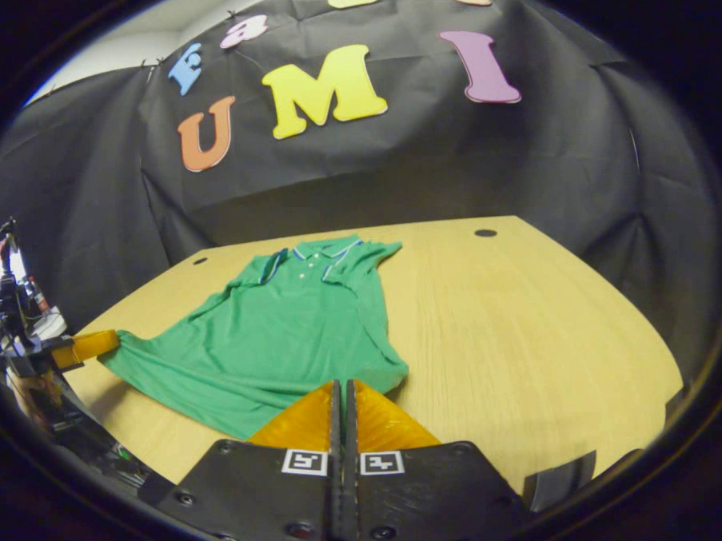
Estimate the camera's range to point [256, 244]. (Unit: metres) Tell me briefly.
In camera coordinates, point [256, 244] has a depth of 0.807 metres.
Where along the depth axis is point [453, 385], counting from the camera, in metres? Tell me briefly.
Measured from the camera, point [453, 385] is 0.213 metres away.
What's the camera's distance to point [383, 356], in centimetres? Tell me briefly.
In this image, the depth of point [383, 356] is roughly 26.7 centimetres.
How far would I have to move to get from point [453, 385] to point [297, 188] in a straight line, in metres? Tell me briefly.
Going straight from point [453, 385] to point [297, 188] covers 0.691 metres.
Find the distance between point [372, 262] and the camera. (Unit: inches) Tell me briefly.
Seen from the camera, point [372, 262] lies at a depth of 18.7 inches.
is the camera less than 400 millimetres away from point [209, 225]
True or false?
False.
